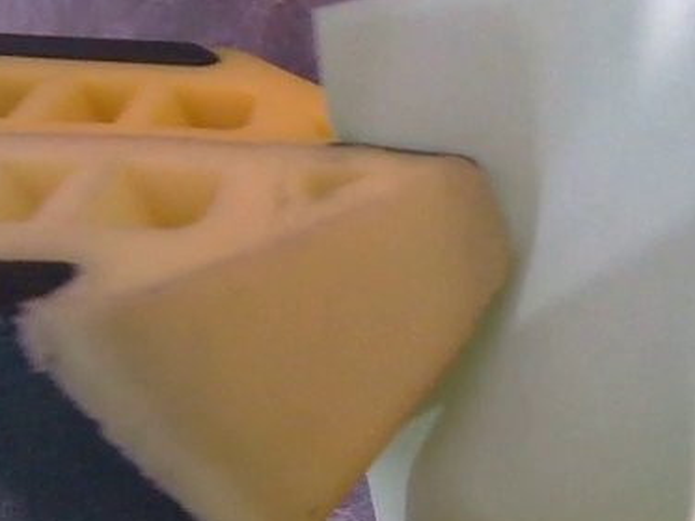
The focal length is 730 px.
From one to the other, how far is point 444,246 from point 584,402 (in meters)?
0.02

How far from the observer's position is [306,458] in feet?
0.20

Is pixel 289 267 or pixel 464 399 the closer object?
pixel 289 267

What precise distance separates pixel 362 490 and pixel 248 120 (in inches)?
2.34

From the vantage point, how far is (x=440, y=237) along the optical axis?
0.211 ft

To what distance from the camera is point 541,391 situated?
0.07 m

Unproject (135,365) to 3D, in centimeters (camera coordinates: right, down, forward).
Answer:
(-1.5, 0.8, 5.2)

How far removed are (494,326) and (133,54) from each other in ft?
0.17

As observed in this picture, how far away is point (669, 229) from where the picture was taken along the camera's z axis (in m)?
0.06

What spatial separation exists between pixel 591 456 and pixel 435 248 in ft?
0.09

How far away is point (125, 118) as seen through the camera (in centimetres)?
7.7

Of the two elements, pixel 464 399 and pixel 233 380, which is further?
pixel 464 399

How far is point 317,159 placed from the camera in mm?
66

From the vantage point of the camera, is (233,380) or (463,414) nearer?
(233,380)

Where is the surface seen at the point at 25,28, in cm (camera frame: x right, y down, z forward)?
(-8.4, -6.0, 20.3)

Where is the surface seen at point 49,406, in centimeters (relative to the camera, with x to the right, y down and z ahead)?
(-2.1, 1.1, 5.4)

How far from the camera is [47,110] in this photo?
7.8cm

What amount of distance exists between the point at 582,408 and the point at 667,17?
36 millimetres

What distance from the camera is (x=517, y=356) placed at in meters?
0.07

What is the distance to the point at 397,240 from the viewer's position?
6.2 cm
